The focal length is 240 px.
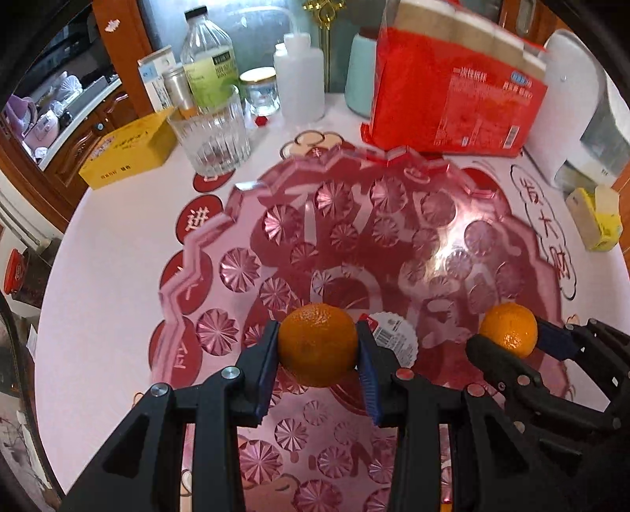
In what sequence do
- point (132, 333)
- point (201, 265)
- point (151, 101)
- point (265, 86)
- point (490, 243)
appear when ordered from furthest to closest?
1. point (151, 101)
2. point (265, 86)
3. point (132, 333)
4. point (490, 243)
5. point (201, 265)

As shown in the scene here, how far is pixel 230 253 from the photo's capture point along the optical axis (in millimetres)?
147

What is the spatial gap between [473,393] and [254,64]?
44.1 centimetres

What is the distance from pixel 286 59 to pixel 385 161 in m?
0.191

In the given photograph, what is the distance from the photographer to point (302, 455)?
0.115m

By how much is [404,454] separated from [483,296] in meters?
0.165

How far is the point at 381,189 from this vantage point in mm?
174

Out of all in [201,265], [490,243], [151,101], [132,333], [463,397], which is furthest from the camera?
[151,101]

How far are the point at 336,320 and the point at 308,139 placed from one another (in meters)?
0.248

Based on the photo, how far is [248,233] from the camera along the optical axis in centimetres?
15.4

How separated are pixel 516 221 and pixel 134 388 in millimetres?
353

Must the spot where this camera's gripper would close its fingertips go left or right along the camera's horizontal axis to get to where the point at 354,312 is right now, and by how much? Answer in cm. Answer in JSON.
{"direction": "right", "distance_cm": 3.1}

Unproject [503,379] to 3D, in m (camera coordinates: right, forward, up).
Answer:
(0.089, 0.078, -0.053)

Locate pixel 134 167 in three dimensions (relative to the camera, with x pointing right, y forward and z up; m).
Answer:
(-0.260, 0.259, 0.145)

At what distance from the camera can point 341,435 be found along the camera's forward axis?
0.137m

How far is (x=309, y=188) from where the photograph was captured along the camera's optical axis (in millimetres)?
167

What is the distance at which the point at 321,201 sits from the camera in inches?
6.79

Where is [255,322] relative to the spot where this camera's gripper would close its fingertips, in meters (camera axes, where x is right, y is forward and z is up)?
(-0.038, 0.024, -0.002)

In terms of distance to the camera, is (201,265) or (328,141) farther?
(328,141)

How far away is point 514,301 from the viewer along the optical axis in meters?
0.139

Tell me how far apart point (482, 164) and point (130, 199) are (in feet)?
1.609

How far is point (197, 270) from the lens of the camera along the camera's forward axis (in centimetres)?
13.2

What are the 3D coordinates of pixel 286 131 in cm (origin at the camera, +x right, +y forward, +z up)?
(-3.5, 28.2, 17.9)

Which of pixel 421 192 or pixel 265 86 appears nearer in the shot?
pixel 421 192

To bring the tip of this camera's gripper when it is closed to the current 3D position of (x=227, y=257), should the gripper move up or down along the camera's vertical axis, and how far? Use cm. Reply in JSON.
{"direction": "up", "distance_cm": 4.1}

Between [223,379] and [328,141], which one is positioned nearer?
[223,379]

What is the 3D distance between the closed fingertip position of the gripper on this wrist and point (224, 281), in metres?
0.063
